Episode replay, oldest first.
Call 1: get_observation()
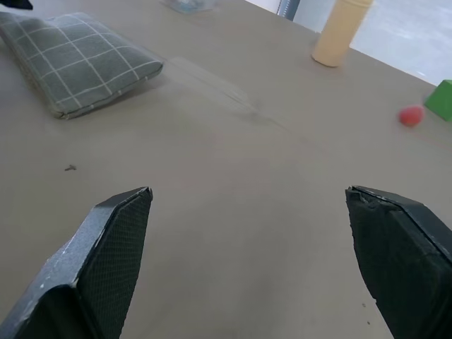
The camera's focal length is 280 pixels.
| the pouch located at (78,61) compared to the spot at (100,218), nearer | the spot at (100,218) |
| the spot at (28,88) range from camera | 29.1 cm |
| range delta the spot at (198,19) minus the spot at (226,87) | 17.5 cm |
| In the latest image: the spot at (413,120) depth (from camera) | 42.1 cm |
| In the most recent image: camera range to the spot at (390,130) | 40.1 cm |
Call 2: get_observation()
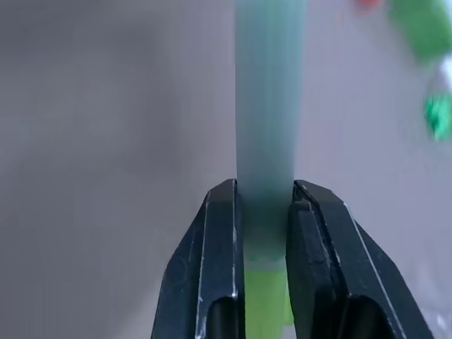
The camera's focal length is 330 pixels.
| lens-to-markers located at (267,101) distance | 7.4 cm |
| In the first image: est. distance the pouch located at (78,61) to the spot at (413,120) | 46.7 cm |
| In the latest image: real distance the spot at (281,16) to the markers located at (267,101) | 1.8 cm |
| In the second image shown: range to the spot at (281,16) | 6.8 cm |
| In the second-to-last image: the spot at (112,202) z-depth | 7.9 cm |
